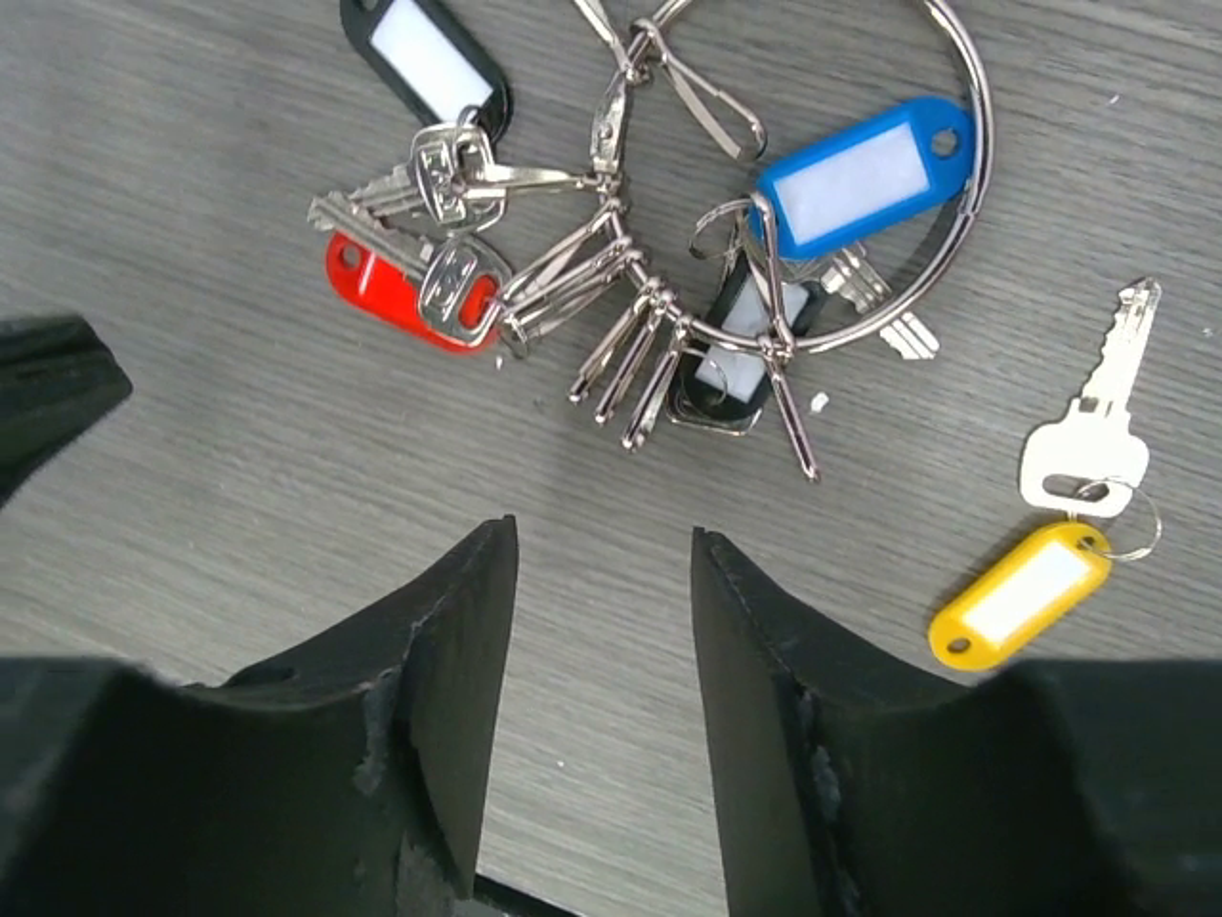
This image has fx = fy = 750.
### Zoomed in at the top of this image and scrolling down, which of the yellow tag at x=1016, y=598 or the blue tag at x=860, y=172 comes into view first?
The blue tag.

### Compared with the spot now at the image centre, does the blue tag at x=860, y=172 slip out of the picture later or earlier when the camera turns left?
Earlier.

